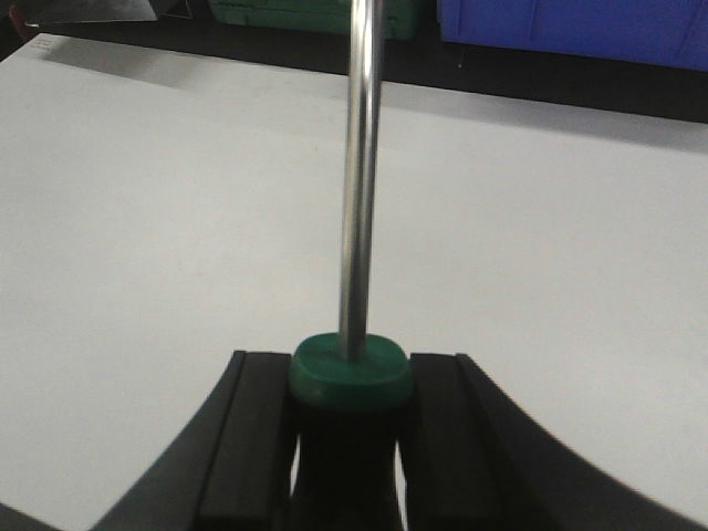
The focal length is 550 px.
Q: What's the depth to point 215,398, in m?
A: 0.090 meters
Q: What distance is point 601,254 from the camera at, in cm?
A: 59.5 centimeters
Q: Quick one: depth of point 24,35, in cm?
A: 103.8 centimeters
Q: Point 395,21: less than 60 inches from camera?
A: Yes
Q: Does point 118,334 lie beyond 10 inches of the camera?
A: Yes
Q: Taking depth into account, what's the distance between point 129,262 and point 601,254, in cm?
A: 52.8 centimeters
